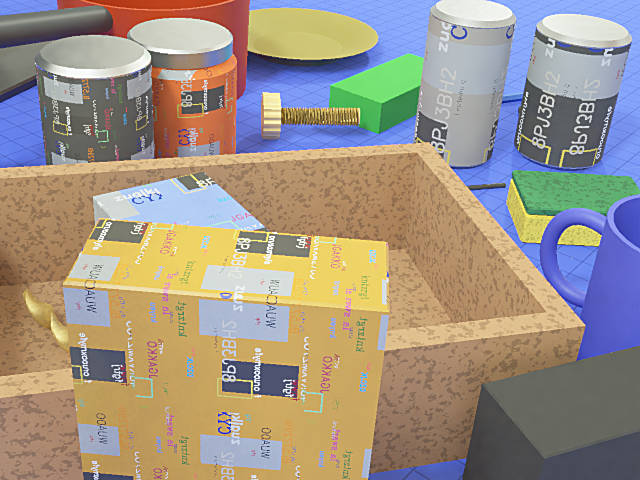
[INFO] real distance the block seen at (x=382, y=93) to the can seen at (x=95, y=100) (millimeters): 288
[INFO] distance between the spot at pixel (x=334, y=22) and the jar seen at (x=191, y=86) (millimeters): 395
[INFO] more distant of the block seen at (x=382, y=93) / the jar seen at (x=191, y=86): block
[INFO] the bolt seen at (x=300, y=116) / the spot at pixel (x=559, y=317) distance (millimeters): 368
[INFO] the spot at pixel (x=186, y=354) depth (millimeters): 256
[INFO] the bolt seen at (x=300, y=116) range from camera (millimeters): 727
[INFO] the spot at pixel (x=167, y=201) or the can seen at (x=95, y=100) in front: spot at pixel (x=167, y=201)
